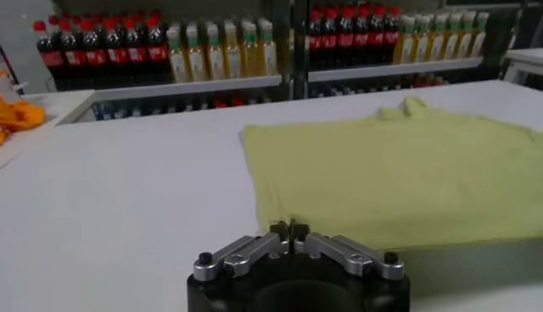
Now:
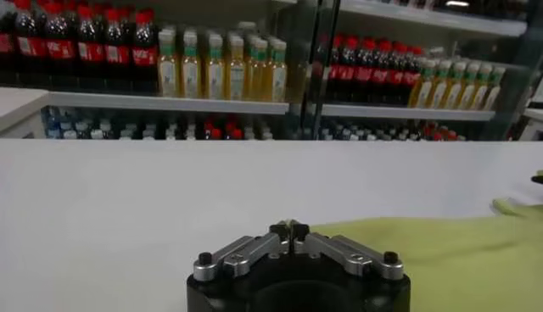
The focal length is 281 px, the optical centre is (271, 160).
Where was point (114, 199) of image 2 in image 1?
[148, 147]
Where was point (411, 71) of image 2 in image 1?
[391, 30]
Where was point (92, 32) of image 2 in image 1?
[117, 39]
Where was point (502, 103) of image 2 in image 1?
[490, 48]
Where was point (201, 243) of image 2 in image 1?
[195, 163]
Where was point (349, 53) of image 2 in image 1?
[330, 23]
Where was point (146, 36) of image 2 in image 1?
[157, 36]
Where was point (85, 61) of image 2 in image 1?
[114, 63]
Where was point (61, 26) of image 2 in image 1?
[94, 38]
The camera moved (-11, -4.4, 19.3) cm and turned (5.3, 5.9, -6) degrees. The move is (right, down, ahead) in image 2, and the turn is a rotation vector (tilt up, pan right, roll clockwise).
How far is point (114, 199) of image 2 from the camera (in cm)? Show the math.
In image 1: (148, 147)
Lens distortion: small
Without the rotation = (148, 147) rotated by (-5.3, -5.9, 6) degrees = (113, 158)
Disparity in y = 158 - 199 = -41 px
Pixels from centre = 158 - 160 = -2 px
Depth = (focal length · move down - pixels from centre · move ahead) / disparity = (281 · (-4.4) - (-2) · 19.3) / (-41) = (-1236.4 - (-38.6)) / (-41) = -1197.8 / (-41) = 29.2 cm
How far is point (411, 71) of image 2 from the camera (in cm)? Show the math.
In image 1: (391, 30)
Lens distortion: small
Without the rotation = (391, 30) rotated by (-5.3, -5.9, 6) degrees = (365, 75)
Disparity in x = 365 - 411 = -46 px
Pixels from centre = 365 - 271 = 94 px
Depth = (focal length · move right - pixels from centre · move ahead) / disparity = (281 · (-11) - 94 · 19.3) / (-46) = (-3091 - 1814.2) / (-46) = -4905.2 / (-46) = 106.6 cm
